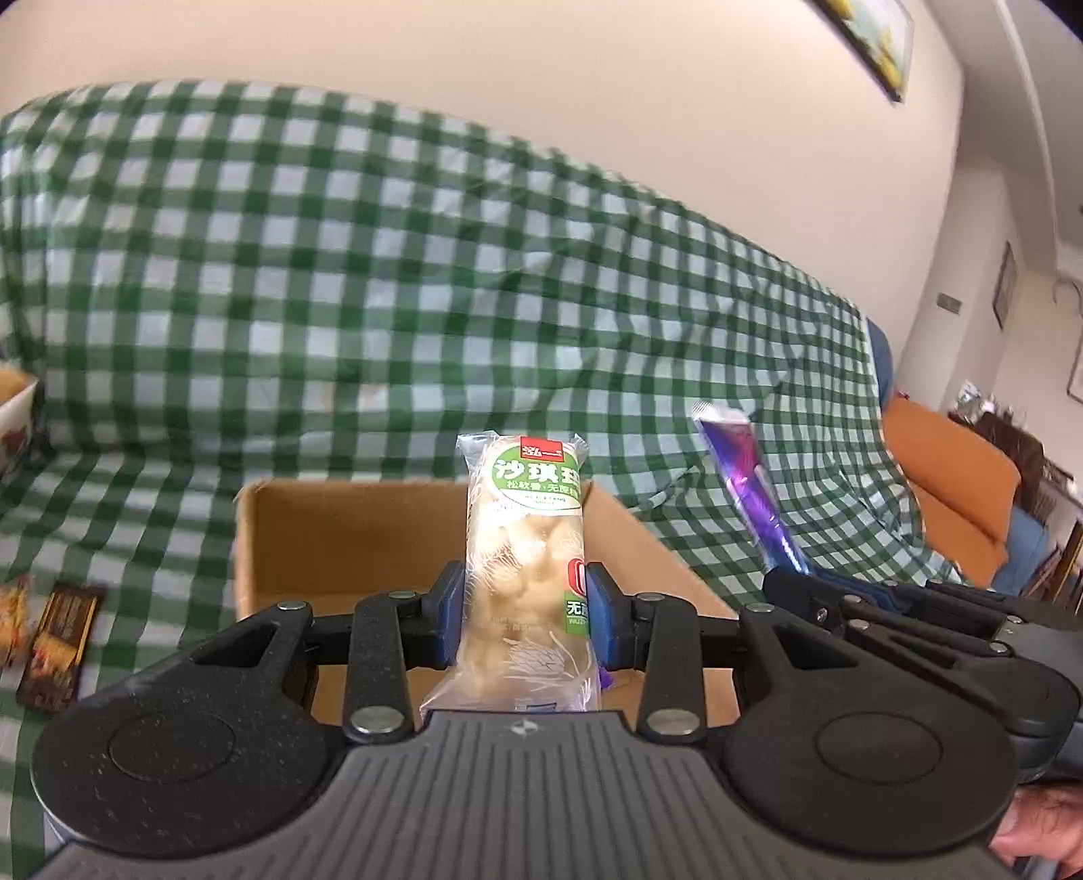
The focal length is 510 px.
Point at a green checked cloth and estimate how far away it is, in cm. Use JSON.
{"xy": [246, 282], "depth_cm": 43.4}
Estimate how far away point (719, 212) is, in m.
0.869
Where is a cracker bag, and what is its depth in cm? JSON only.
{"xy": [524, 649], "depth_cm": 13.0}
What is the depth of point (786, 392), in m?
0.904
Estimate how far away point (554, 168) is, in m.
0.588
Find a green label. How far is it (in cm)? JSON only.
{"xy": [547, 487], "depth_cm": 16.6}
